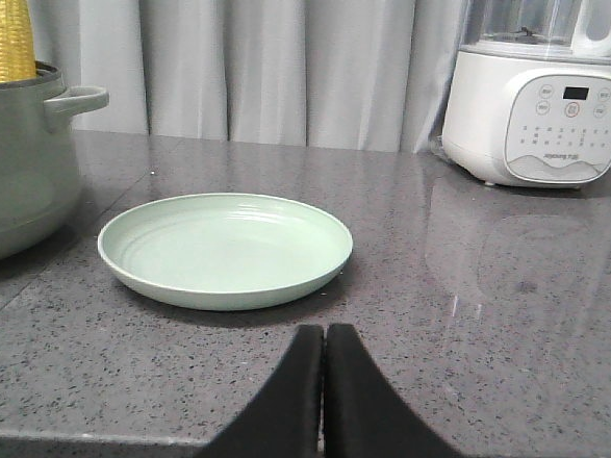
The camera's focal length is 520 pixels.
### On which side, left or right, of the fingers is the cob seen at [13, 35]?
left

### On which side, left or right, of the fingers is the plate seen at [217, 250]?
left

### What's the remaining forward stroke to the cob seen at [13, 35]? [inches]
roughly 13.5 in

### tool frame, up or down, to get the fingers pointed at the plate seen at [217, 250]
down

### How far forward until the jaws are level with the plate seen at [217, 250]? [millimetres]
roughly 301 mm

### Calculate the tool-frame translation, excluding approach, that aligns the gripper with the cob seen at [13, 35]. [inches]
left 9.6 in / up 2.7 in

